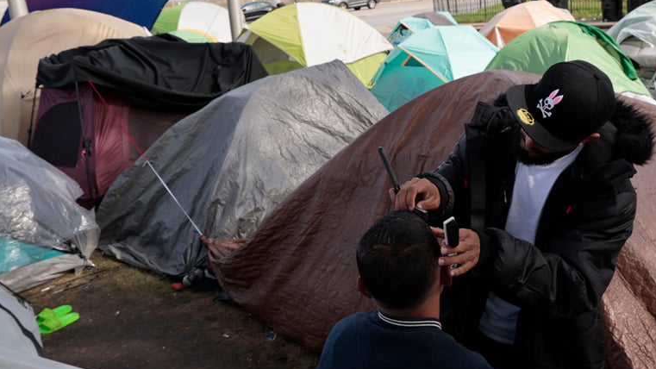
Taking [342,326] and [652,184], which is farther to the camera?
[652,184]

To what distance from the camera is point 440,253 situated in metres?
1.53

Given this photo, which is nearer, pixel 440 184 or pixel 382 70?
pixel 440 184

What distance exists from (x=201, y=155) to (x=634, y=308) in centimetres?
369

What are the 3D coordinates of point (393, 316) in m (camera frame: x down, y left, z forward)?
(0.32, -0.16, 1.45)

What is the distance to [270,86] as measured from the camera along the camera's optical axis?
539 centimetres

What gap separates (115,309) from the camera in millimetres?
4607

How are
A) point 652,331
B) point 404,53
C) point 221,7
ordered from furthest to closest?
1. point 221,7
2. point 404,53
3. point 652,331

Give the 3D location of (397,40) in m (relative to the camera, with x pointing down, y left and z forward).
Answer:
(-3.20, -1.55, 13.15)

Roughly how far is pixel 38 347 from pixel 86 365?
1.32ft

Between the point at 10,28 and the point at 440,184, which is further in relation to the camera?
the point at 10,28

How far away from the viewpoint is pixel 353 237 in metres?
3.53

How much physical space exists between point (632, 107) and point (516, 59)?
552 centimetres

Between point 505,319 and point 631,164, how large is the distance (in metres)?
0.65

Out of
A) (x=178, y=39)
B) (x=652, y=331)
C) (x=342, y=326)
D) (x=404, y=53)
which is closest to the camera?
(x=342, y=326)

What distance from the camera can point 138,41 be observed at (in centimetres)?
671

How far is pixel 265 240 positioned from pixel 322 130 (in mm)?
1888

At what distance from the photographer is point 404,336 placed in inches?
55.0

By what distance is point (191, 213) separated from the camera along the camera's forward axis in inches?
202

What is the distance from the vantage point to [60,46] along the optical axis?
7785mm

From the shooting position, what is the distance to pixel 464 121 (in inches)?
127

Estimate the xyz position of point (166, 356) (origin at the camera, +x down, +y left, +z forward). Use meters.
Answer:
(1.14, 1.07, 3.90)

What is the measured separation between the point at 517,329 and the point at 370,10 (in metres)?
32.2
